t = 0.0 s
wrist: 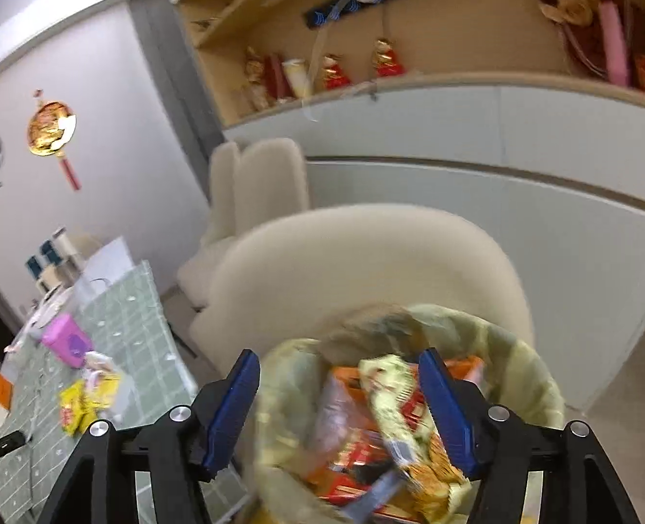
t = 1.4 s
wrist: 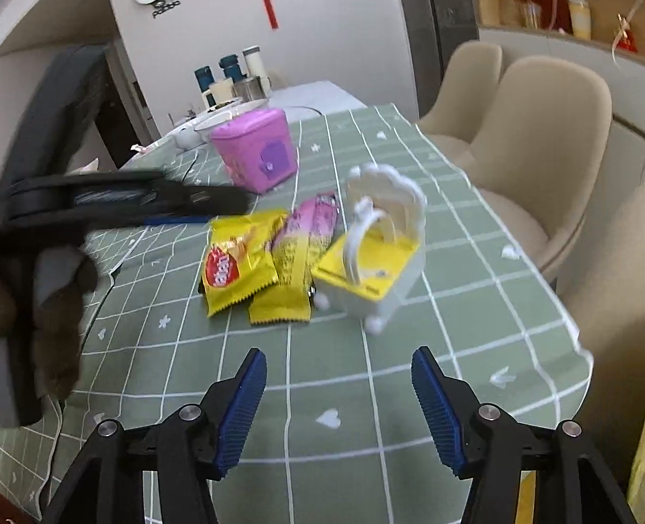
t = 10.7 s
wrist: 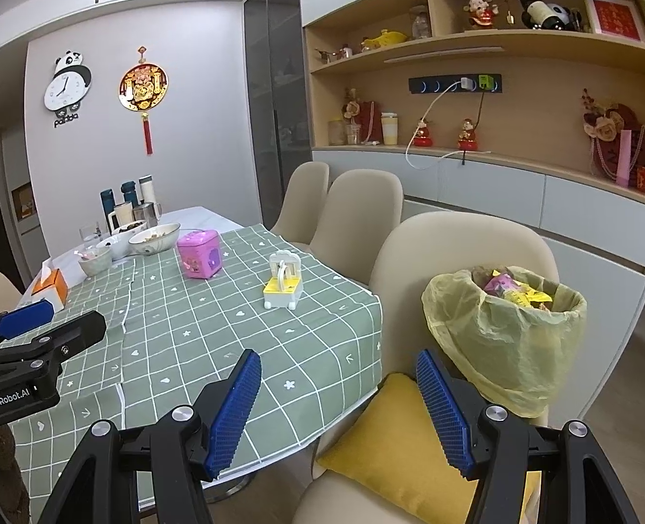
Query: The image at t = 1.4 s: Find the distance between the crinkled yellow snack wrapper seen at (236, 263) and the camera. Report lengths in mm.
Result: 236 mm
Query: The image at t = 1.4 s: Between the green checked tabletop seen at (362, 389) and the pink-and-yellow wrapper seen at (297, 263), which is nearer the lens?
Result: The green checked tabletop
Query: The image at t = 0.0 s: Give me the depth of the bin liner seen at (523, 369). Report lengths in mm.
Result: 174 mm
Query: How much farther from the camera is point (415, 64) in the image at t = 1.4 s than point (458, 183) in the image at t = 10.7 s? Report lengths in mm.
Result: 610 mm
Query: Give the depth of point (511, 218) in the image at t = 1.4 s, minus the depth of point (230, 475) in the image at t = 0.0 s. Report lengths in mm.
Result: 439 mm
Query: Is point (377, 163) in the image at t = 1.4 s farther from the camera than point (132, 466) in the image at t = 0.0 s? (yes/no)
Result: Yes
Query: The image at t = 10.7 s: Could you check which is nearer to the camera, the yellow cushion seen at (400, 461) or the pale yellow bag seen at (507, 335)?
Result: The pale yellow bag
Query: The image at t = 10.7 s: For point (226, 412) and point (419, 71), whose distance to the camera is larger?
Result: Point (419, 71)
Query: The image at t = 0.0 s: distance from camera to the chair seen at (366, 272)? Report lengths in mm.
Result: 289 mm
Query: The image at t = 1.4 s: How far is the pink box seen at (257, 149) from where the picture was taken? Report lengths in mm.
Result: 323 mm
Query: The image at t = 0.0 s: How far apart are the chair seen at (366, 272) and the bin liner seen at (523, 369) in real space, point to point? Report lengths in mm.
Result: 169 mm
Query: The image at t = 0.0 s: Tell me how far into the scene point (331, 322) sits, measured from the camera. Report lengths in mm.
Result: 313 mm
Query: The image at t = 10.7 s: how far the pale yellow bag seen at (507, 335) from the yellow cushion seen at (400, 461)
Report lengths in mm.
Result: 293 mm
